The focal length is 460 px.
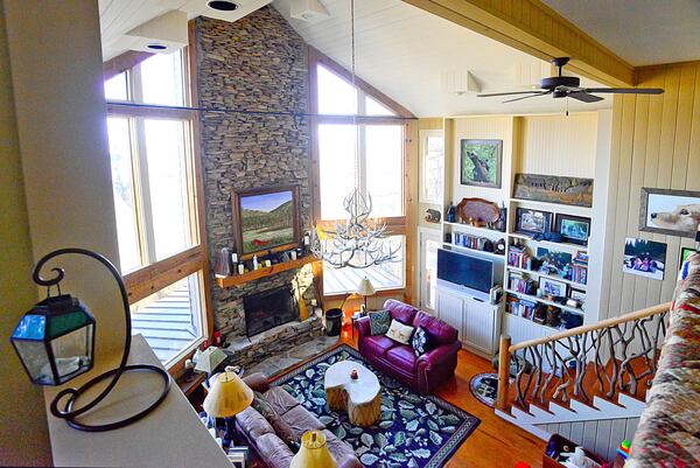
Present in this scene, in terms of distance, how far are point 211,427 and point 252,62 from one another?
5.37 m

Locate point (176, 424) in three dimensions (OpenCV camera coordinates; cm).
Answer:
(-39, 43, 104)

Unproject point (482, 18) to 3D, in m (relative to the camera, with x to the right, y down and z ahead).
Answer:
(0.68, -1.11, 2.36)

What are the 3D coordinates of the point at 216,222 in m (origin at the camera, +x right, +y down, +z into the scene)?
(-2.09, -0.18, 7.17)

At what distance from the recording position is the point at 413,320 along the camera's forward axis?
7703 mm

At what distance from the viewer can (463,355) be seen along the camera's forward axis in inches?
324

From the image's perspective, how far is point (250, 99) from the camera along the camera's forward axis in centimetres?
736

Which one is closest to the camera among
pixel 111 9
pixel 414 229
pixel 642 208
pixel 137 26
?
pixel 111 9

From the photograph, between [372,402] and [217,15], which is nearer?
[217,15]

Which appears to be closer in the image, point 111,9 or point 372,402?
point 111,9

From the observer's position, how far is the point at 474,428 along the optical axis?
241 inches

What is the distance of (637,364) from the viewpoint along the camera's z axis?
5.68 m

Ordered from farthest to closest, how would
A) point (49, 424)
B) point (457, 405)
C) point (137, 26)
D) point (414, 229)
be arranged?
point (414, 229) > point (457, 405) > point (137, 26) > point (49, 424)

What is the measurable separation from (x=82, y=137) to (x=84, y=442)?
67 centimetres

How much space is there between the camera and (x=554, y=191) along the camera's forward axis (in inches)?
282

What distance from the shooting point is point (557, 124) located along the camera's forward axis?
23.0ft

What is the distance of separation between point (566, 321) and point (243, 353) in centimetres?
517

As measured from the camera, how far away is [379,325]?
7.86 meters

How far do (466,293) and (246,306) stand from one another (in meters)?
3.92

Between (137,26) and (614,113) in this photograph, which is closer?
(137,26)

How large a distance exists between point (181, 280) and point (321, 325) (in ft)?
9.51

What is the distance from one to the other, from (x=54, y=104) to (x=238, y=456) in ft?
14.0

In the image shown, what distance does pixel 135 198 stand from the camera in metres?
5.93
